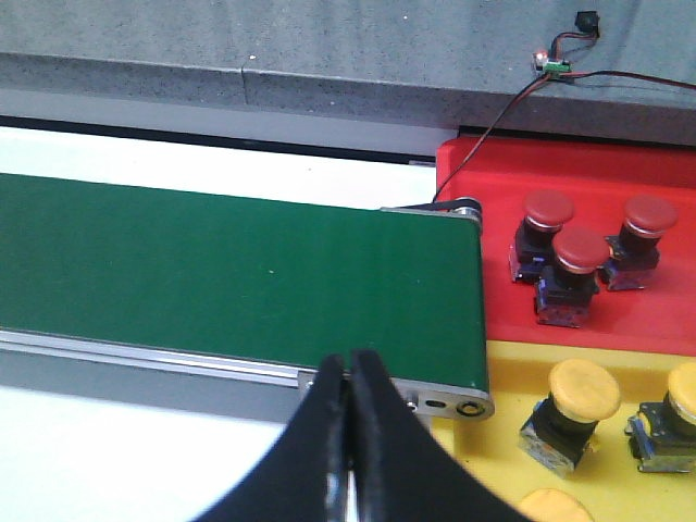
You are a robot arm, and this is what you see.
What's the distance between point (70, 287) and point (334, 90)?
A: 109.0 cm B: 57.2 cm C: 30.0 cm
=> C: 30.0 cm
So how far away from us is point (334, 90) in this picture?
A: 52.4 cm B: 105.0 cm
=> A: 52.4 cm
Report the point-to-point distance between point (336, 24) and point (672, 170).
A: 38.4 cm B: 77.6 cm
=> A: 38.4 cm
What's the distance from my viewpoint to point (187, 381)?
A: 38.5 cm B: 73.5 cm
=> A: 38.5 cm
